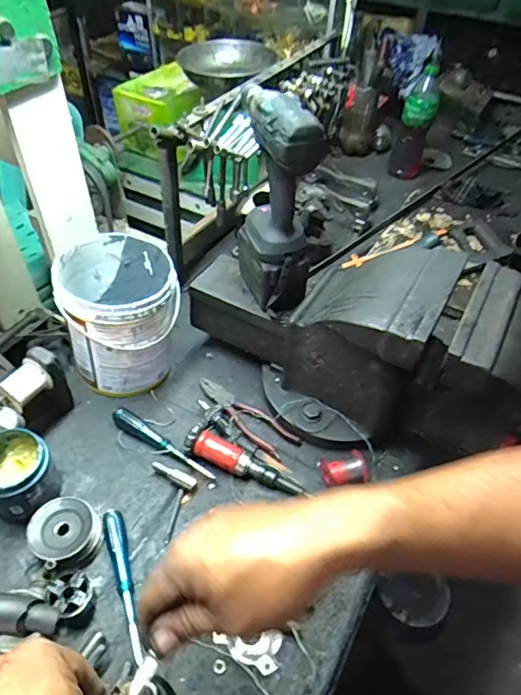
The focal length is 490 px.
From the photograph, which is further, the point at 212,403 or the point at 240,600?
the point at 212,403

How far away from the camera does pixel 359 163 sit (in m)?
1.290

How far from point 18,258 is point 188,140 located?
23.74 inches

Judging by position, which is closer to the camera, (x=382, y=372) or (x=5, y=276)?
(x=382, y=372)

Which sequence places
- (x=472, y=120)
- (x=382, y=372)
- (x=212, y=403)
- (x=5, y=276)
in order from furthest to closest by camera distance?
(x=472, y=120) → (x=5, y=276) → (x=212, y=403) → (x=382, y=372)

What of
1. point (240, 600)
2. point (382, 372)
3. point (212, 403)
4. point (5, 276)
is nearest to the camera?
point (240, 600)

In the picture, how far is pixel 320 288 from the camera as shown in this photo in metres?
0.744

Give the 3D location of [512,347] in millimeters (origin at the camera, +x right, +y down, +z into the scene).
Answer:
(302, 0, 590)

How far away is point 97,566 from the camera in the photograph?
2.110ft

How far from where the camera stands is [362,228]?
1.131 metres

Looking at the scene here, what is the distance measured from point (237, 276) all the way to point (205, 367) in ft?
0.567

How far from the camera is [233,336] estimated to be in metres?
0.824

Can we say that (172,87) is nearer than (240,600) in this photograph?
No

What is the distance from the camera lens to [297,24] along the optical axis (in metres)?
1.294

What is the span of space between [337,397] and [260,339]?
15.0cm

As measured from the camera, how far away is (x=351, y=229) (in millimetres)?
1123

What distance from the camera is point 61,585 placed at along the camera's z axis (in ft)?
1.928

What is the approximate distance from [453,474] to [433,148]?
1.285 meters

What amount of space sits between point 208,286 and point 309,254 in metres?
0.333

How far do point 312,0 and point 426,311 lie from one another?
1.016 meters

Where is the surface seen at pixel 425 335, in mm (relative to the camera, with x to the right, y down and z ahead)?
(189, -14, 566)

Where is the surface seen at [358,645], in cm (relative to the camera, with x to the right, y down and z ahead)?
(25.3, 76.9, 127.3)

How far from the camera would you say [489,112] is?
145.9cm
